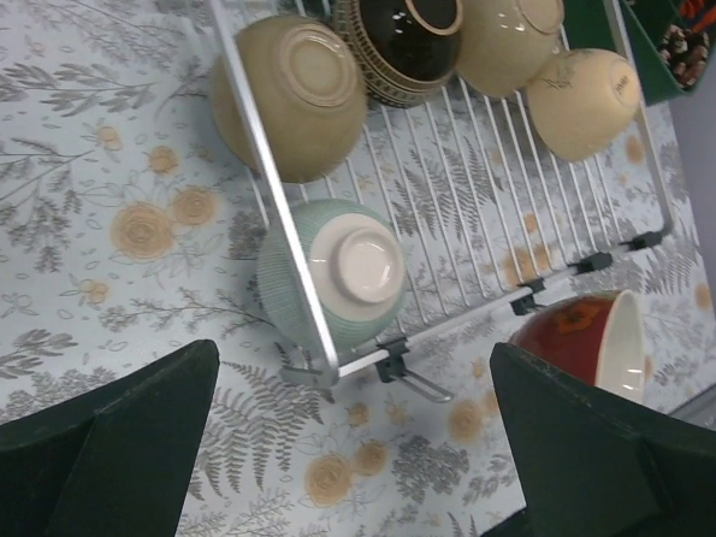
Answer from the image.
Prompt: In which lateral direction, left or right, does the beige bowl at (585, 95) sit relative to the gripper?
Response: right

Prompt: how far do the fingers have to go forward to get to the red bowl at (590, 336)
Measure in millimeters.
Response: 56

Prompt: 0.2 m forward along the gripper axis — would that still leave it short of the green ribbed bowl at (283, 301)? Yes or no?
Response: no

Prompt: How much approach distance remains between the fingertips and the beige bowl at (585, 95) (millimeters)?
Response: 333

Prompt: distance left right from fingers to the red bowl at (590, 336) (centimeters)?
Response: right: 12.1

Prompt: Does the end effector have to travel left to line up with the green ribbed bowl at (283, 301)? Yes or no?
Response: yes

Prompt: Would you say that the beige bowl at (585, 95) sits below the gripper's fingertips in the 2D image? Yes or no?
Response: no

